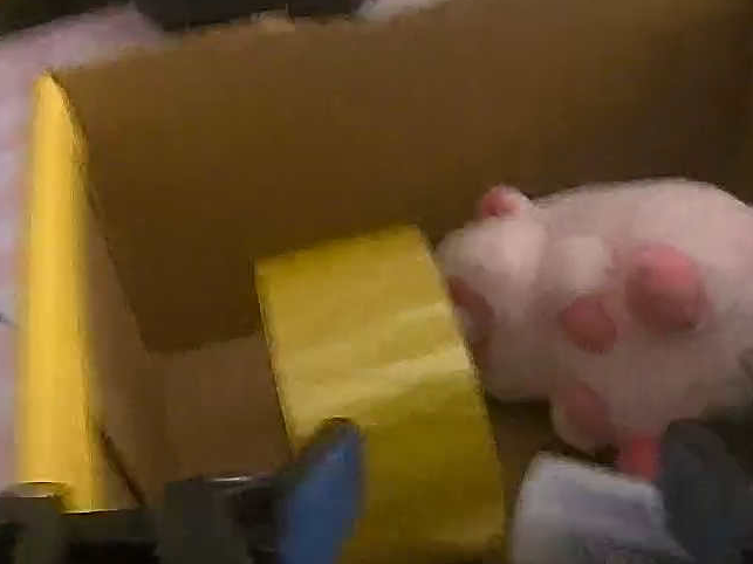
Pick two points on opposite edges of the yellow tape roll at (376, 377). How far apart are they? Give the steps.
True span ≈ 4.3 cm
Edges: (284, 433), (478, 381)
Apparent span = √((478 - 284)² + (433 - 381)²) = 201 px
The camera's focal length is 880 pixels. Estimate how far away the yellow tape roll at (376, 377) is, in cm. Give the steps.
Depth = focal length · true span / apparent span = 880 · 4.3 / 201 = 18.8 cm
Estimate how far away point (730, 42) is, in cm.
29.7
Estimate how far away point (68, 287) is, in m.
0.17
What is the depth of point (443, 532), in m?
0.19
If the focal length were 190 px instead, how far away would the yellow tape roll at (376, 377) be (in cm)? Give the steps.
Depth = focal length · true span / apparent span = 190 · 4.3 / 201 = 4.1 cm
